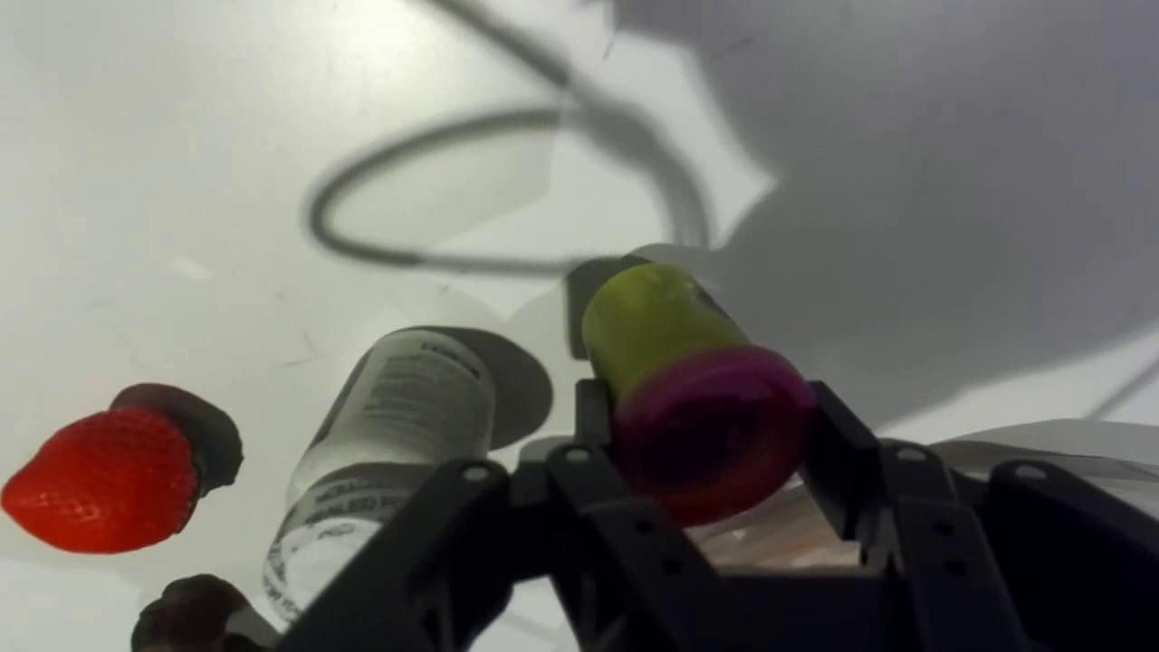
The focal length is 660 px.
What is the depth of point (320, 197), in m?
0.191
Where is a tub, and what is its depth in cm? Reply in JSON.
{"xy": [665, 335], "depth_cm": 15.5}
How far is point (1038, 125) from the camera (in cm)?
18.6
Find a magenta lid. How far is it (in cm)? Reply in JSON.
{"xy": [715, 436], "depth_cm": 14.8}
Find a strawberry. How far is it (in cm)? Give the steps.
Position in the image: (103, 479)
Opposite edges: (77, 421), (121, 551)
Size in pixels = √((121 - 77)² + (551 - 421)²) = 137 px
True size ≈ 4.1 cm
Depth = focal length · true size / size in pixels = 660 · 4.1 / 137 = 19.8 cm
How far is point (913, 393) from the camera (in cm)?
22.5
